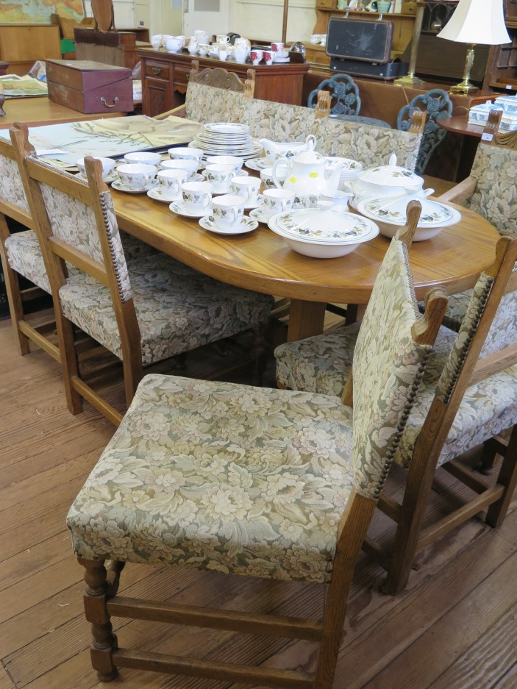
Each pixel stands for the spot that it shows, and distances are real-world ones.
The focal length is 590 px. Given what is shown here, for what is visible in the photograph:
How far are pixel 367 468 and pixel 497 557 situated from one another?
2.92ft

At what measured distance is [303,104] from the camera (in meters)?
4.43

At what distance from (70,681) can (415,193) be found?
1420mm

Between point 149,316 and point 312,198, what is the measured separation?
554 millimetres

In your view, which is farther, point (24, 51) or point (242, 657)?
point (24, 51)

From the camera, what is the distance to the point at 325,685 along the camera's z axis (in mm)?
1147

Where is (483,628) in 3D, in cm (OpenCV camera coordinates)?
(53, 67, 139)

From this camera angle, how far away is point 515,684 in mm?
1276

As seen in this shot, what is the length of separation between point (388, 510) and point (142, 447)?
24.1 inches

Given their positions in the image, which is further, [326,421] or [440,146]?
[440,146]

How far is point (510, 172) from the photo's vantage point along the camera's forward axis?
6.92 ft

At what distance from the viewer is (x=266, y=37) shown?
22.3 feet

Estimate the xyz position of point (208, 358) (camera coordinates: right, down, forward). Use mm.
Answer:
(-197, 56, 2338)

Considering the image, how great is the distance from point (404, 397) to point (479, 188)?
1622 mm

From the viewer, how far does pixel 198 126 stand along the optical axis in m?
2.68

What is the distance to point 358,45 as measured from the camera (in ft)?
13.5

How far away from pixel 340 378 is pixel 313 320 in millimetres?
262

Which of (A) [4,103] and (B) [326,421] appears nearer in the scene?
(B) [326,421]

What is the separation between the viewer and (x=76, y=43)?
199 inches

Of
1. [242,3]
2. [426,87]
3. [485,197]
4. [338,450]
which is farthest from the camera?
[242,3]

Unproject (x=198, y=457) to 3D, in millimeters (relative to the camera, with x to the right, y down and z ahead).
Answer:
(-115, 218, 1138)

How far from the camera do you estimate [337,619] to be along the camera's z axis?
3.44 ft

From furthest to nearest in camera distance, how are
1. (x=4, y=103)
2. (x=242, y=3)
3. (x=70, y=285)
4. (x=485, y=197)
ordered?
1. (x=242, y=3)
2. (x=4, y=103)
3. (x=485, y=197)
4. (x=70, y=285)
